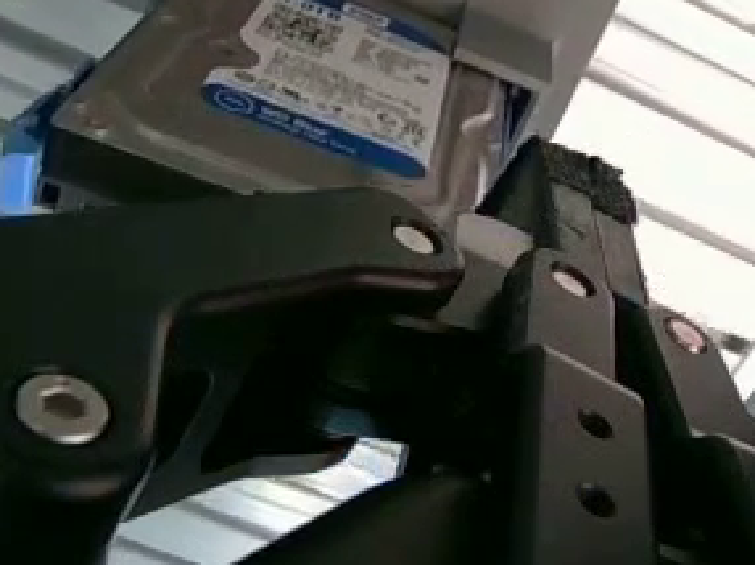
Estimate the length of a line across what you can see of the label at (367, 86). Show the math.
Physical size ~ 5.8 cm
Endpoints: (241, 38), (439, 113)
Size in pixels = sqrt((439 - 241)**2 + (113 - 38)**2) = 212 px
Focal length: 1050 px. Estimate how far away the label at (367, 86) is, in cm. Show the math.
Depth = focal length * physical size / size in pixels = 1050 * 5.8 / 212 = 28.7 cm
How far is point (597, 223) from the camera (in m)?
0.153
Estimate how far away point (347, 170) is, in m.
0.250
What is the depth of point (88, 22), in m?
0.370
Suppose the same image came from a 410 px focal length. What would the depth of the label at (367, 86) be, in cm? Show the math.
Depth = focal length * physical size / size in pixels = 410 * 5.8 / 212 = 11.2 cm
